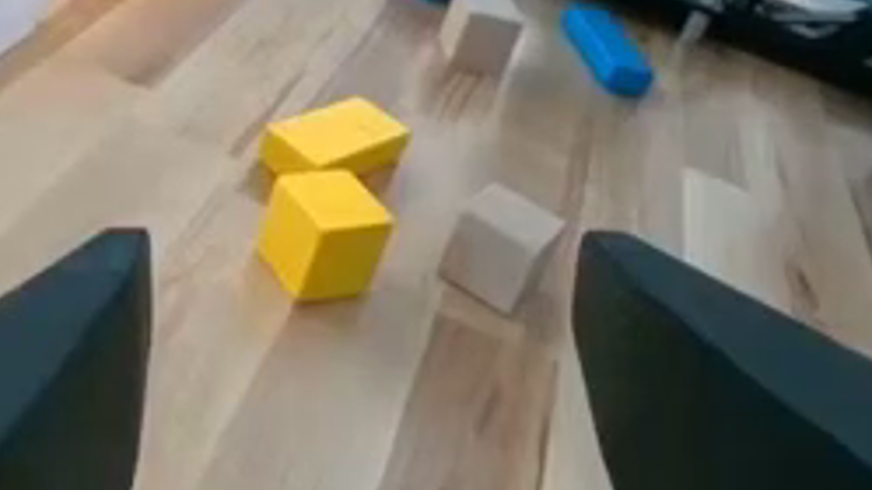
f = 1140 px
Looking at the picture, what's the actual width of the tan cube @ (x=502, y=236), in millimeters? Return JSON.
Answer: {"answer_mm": 32}
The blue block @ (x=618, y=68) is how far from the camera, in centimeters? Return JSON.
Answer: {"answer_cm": 59.3}
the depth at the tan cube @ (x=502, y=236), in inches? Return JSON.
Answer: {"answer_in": 15.2}
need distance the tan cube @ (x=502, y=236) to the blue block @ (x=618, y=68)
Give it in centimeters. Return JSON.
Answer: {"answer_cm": 23.8}
